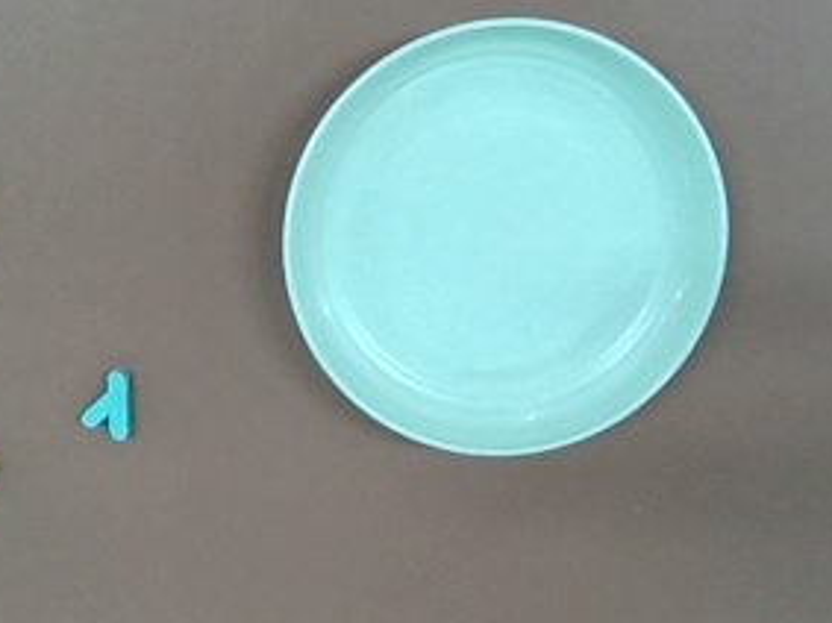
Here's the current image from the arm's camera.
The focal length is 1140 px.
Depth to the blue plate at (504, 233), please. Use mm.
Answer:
Roughly 529 mm.
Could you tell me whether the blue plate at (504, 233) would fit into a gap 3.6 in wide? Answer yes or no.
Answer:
no
